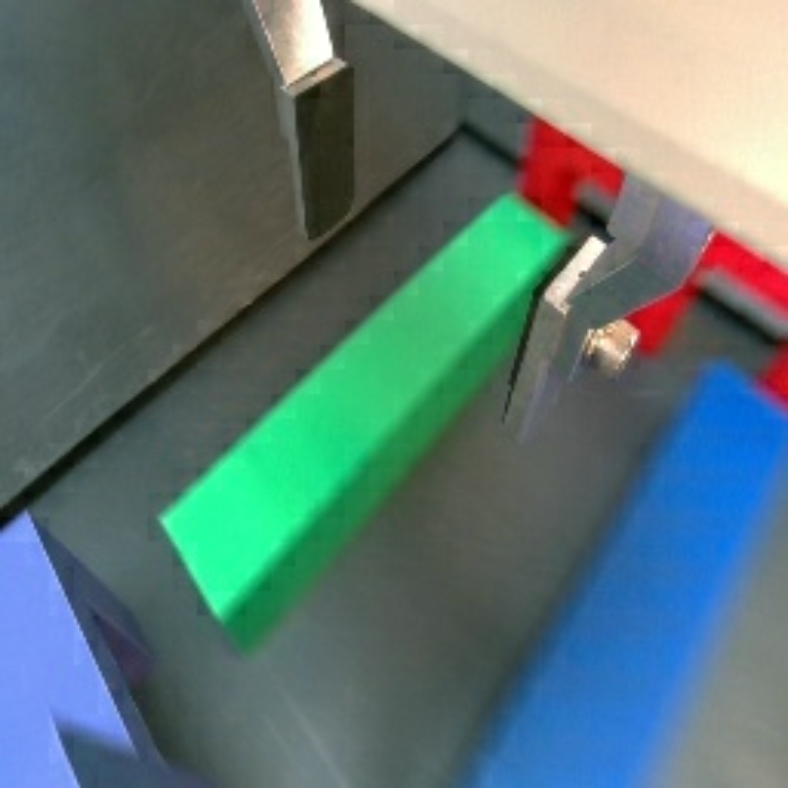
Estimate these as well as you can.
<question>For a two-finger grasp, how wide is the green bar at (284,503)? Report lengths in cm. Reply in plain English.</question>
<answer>The green bar at (284,503) measures 5.1cm across.</answer>
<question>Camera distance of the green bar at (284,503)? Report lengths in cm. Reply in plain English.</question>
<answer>From the lens, the green bar at (284,503) is about 17.0cm away.</answer>
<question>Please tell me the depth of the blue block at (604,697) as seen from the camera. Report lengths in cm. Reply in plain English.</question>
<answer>The blue block at (604,697) appears at a camera distance of 14.2cm.</answer>
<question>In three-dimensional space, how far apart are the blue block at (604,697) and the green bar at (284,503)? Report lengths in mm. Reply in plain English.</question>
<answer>The blue block at (604,697) and the green bar at (284,503) are 111mm apart.</answer>
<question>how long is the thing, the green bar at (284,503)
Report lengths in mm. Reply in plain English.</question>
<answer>The true length of the green bar at (284,503), not its pixel size, is 195mm.</answer>
